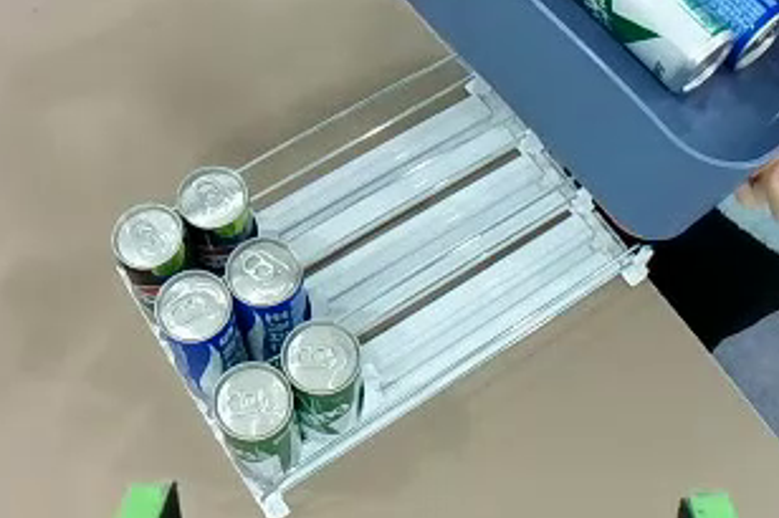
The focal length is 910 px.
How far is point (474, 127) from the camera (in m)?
0.83
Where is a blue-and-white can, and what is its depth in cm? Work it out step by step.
Pixel: (193, 304)
Edges: (170, 346), (233, 318)
Span in the image = √((233 - 170)² + (346 - 318)²) = 69 px
Real span ≈ 4.6 cm
Depth = focal length × real span / span in the image = 910 × 4.6 / 69 = 60.7 cm
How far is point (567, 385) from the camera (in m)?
0.73
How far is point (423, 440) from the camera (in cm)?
70.2
